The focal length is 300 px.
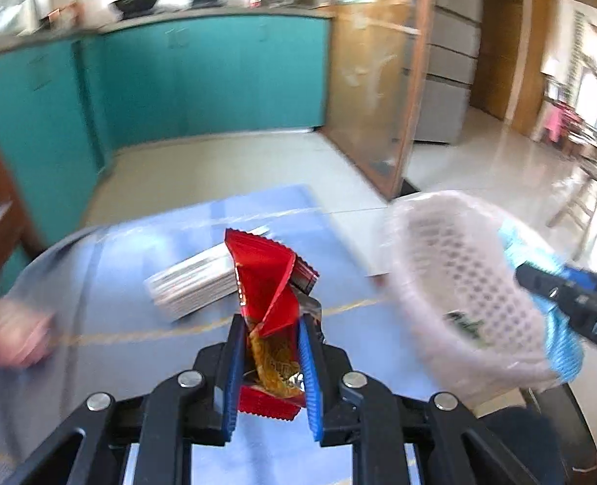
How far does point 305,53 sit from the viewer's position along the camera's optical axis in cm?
147.0

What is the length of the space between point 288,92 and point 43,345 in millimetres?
1731

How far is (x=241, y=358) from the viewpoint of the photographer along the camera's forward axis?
9.5 centimetres

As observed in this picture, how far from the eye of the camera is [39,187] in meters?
0.644

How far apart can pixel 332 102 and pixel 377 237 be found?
962mm

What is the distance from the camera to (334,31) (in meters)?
1.407

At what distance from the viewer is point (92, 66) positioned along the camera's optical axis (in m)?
0.969

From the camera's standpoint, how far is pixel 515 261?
0.353m

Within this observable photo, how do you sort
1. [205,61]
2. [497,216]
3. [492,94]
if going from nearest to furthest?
[497,216] < [205,61] < [492,94]

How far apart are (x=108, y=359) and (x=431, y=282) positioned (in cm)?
44.6

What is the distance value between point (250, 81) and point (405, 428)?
174.2cm

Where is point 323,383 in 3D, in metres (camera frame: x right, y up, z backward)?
(0.008, -0.040, -0.078)

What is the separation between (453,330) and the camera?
20.1 centimetres

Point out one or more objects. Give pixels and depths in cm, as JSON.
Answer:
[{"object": "worktop", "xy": [112, 326], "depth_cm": 23.9}, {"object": "booklet", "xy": [195, 284], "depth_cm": 25.2}]

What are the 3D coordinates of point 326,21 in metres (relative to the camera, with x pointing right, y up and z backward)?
(0.189, 1.256, -1.365)

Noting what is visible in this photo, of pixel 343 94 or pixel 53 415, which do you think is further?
pixel 343 94

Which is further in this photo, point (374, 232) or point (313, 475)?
point (374, 232)

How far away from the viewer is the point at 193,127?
5.117 ft
